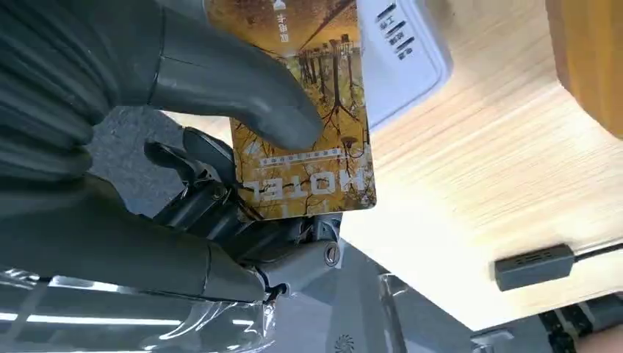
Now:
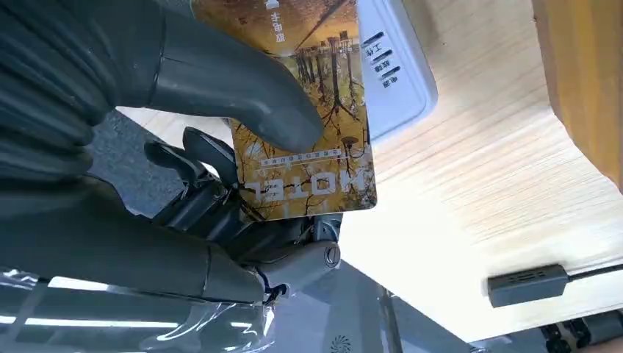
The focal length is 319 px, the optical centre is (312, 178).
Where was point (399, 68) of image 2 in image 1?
[413, 38]
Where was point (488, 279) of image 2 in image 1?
[495, 262]
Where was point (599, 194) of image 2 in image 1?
[604, 169]
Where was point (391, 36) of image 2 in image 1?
[403, 7]
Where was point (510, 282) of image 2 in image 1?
[517, 263]
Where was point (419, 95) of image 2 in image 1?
[434, 65]
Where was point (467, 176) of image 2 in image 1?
[475, 153]
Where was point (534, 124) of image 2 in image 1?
[542, 97]
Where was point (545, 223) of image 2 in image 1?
[552, 201]
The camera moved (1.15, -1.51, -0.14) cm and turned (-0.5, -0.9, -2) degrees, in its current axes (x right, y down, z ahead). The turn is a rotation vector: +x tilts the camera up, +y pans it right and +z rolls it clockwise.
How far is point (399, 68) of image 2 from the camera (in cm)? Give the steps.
Same point in image 1: (413, 38)
Lens distortion: small
Without the rotation = (413, 38) rotated by (0.5, 0.9, 2) degrees = (424, 38)
Shift in y = 38 - 68 = -30 px
Pixels from centre = 38 - 178 = -140 px
Depth = (focal length * move down - pixels from centre * move ahead) / shift = (319 * (-1.51) - (-140) * (-0.14)) / (-30) = (-481.69 - 19.6) / (-30) = -501.29 / (-30) = 16.7 cm
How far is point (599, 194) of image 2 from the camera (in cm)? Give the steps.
Same point in image 1: (604, 169)
Lens distortion: small
Without the rotation = (604, 169) rotated by (0.5, 0.9, 2) degrees = (614, 176)
Shift in y = 176 - 194 = -18 px
Pixels from centre = 176 - 178 = -2 px
Depth = (focal length * move down - pixels from centre * move ahead) / shift = (319 * (-1.51) - (-2) * (-0.14)) / (-18) = (-481.69 - 0.28) / (-18) = -481.97 / (-18) = 26.8 cm
